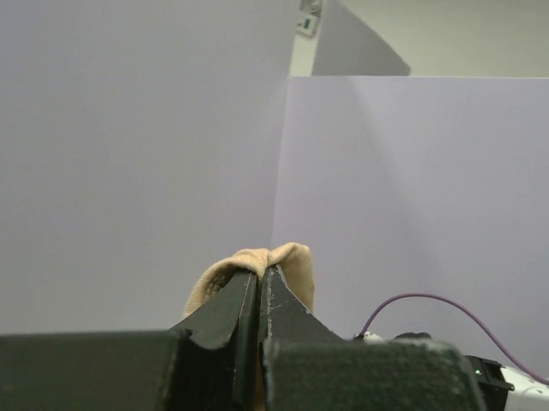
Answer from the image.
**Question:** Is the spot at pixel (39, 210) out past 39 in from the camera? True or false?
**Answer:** False

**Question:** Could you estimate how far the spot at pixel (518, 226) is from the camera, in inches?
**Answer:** About 28.5 in

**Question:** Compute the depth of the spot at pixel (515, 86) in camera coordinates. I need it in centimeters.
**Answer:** About 69.5 cm

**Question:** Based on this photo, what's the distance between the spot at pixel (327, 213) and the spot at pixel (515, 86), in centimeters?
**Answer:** About 53.5 cm

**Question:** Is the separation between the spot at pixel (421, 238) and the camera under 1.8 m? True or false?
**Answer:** True

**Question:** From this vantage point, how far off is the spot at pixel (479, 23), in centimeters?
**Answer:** About 154.0 cm

